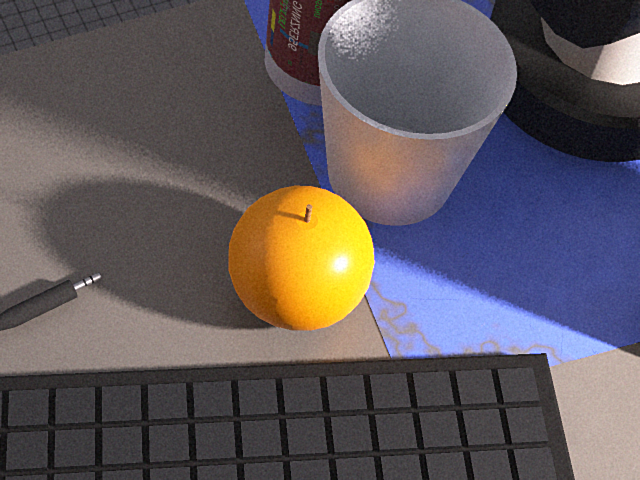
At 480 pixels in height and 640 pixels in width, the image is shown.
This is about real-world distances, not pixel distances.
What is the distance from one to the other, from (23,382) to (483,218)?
0.23 m

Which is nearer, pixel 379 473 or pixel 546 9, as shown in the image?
pixel 379 473

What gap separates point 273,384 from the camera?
1.722 ft

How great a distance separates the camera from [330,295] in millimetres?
522

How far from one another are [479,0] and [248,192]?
0.618ft

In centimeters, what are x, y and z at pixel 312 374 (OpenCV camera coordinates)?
(-0.3, 5.8, 53.3)

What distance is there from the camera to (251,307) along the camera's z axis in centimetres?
53.5

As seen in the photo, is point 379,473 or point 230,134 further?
point 230,134

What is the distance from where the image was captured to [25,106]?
61.6 cm

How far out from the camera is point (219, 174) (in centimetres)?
60.5

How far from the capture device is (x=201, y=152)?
0.61m

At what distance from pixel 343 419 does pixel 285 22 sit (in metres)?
0.20

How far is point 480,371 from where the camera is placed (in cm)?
53.8

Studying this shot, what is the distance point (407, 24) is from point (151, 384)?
8.14 inches

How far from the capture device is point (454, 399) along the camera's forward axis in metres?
0.53

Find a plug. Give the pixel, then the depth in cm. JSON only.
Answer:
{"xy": [43, 302], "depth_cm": 54.6}

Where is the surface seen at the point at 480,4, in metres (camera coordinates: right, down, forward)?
(0.090, -0.132, 0.687)

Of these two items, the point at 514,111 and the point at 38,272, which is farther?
the point at 514,111
